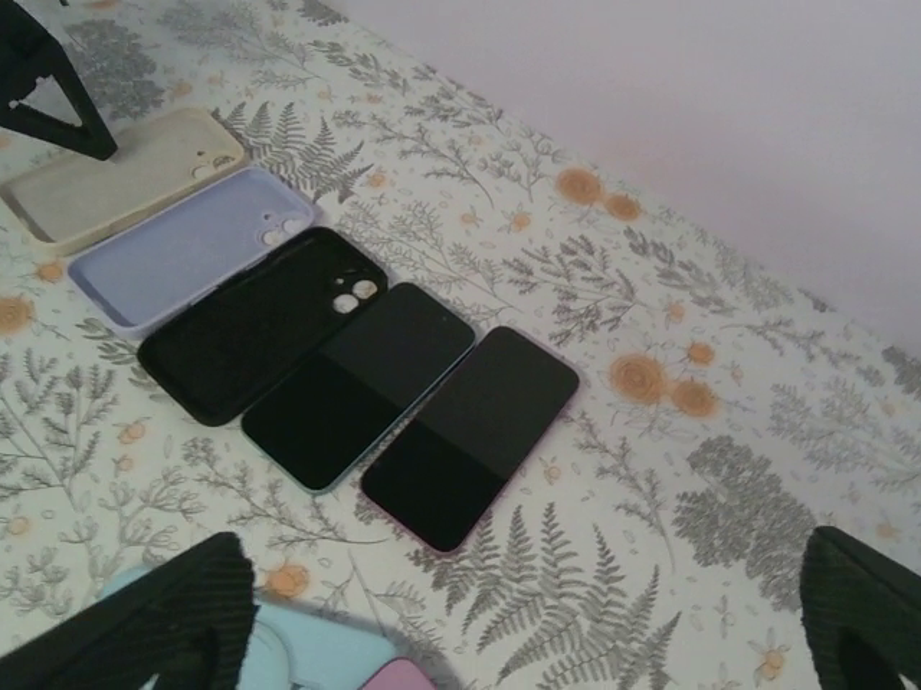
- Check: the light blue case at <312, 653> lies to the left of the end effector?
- Yes.
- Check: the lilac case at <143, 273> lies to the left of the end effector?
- Yes.
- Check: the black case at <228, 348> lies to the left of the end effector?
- Yes.
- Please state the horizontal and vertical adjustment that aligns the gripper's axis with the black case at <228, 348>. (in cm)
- Move the gripper 19.3 cm left and 9.2 cm down.
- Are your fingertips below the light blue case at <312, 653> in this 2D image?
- No.
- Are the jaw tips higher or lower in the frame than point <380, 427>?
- In the frame, the jaw tips appear lower than point <380, 427>.
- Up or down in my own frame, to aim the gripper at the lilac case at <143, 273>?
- Shift down.
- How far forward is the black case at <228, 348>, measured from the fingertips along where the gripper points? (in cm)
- Looks like 27.2 cm.
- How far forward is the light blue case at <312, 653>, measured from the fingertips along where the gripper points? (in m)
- Approximately 0.136 m.
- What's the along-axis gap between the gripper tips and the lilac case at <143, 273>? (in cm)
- Roughly 31.1 cm ahead of the tips.
